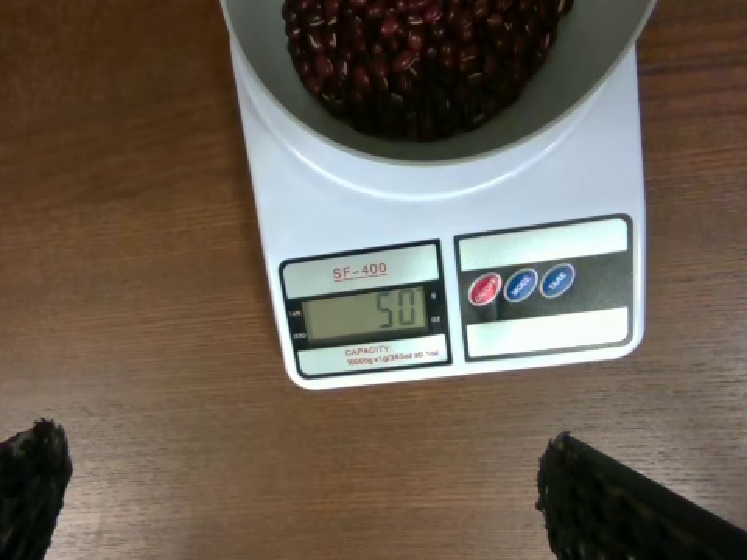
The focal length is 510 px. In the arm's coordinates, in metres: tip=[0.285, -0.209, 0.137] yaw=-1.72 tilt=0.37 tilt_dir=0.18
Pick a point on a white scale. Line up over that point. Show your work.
White scale: at (456, 271)
Going straight down, the gripper lands at: (347, 326)
Gap right in the picture ~ 0.046 m
Gap up in the picture ~ 0.026 m
Picture right, in the arm's axes = (cos(yaw), sin(yaw)) = (cos(-1.72), sin(-1.72)) = (-0.149, -0.989)
Picture up, in the arm's axes = (-sin(yaw), cos(yaw)) = (0.989, -0.149)
Move = gap right * picture right + gap up * picture up = 0.046 * (-0.149, -0.989) + 0.026 * (0.989, -0.149) = (0.019, -0.049) m
Target = tip + move = (0.285, -0.209) + (0.019, -0.049) = (0.304, -0.258) m
Length of the move = sqrt(0.019**2 + (-0.049)**2) = 0.053 m
Lined up to begin with (within 0.02 m)? 0.053 >= 0.02, so no
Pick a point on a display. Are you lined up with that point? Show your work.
Display: at (380, 311)
Going straight down, the gripper lands at: (347, 326)
Gap right in the picture ~ 0.015 m
Gap up in the picture ~ 0.007 m
Picture right, in the arm's axes = (cos(yaw), sin(yaw)) = (cos(-1.72), sin(-1.72)) = (-0.149, -0.989)
Picture up, in the arm's axes = (-sin(yaw), cos(yaw)) = (0.989, -0.149)
Move = gap right * picture right + gap up * picture up = 0.015 * (-0.149, -0.989) + 0.007 * (0.989, -0.149) = (0.005, -0.016) m
Target = tip + move = (0.285, -0.209) + (0.005, -0.016) = (0.290, -0.225) m
Length of the move = sqrt(0.005**2 + (-0.016)**2) = 0.017 m
Lined up (within 0.02 m)? 0.017 < 0.02, so yes
